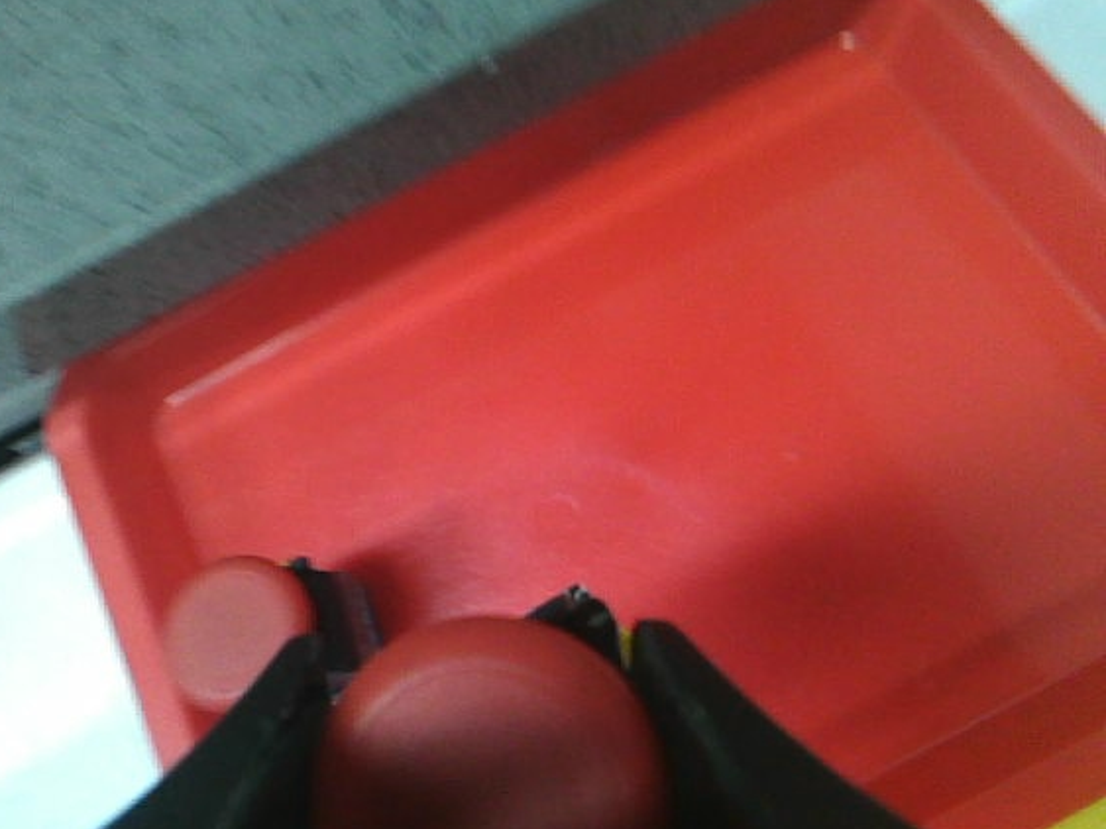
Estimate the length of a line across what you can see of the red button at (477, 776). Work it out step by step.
Actual size ≈ 3.2 cm
Edge pixels: (319, 776), (663, 776)
Size in pixels = 663 - 319 = 344 px
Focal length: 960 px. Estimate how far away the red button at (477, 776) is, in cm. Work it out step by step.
Depth = focal length · actual size / size in pixels = 960 · 3.2 / 344 = 8.9 cm
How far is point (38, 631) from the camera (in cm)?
33.8
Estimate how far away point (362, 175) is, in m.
0.290
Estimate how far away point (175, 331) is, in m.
0.312
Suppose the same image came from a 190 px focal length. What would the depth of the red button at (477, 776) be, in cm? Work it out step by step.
Depth = focal length · actual size / size in pixels = 190 · 3.2 / 344 = 1.8 cm
